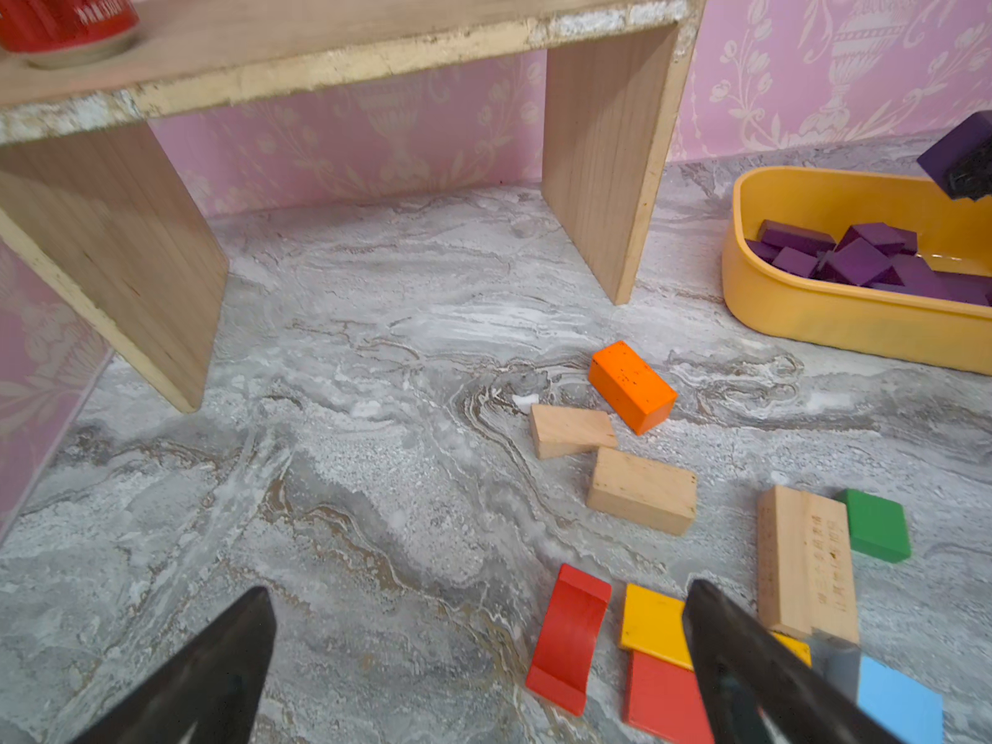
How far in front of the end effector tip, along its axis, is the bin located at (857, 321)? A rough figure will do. Still 23 cm.
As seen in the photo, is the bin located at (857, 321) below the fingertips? No.
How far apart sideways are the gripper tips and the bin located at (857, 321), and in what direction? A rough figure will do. About 28 cm to the right, I think.
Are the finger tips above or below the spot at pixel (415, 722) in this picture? The finger tips appear above the spot at pixel (415, 722) in the picture.
